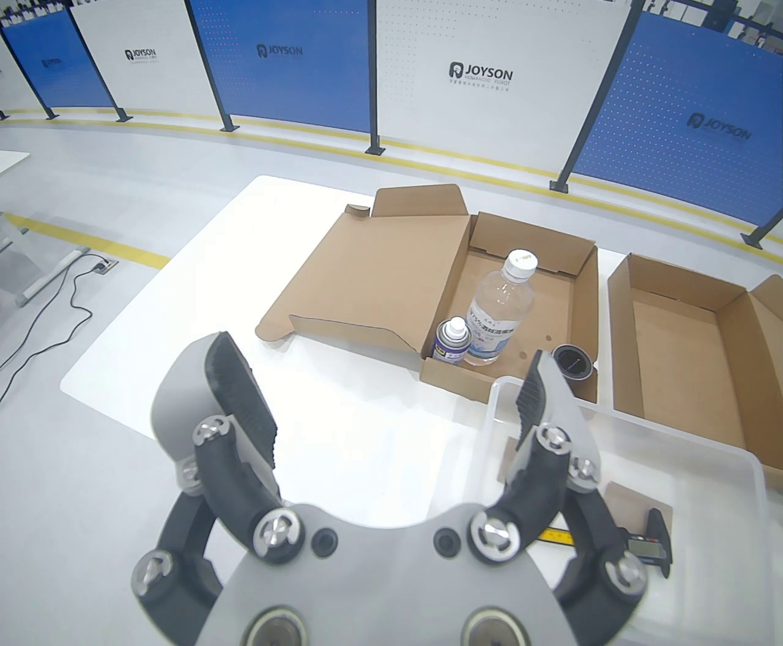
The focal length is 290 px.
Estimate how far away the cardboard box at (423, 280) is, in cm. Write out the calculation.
True span ≈ 48.4 cm
Endpoints: (314, 249), (597, 330)
Span in the image = sqrt((597 - 314)^2 + (330 - 249)^2) = 294 px
Depth = focal length * true span / span in the image = 290 * 48.4 / 294 = 47.7 cm
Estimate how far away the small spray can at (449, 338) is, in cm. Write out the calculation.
True span ≈ 4.1 cm
Endpoints: (435, 336), (469, 343)
Span in the image = sqrt((469 - 435)^2 + (343 - 336)^2) = 35 px
Depth = focal length * true span / span in the image = 290 * 4.1 / 35 = 34.0 cm
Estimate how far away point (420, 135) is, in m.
2.236
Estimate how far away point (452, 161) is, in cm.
226.3
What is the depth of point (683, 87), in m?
1.436
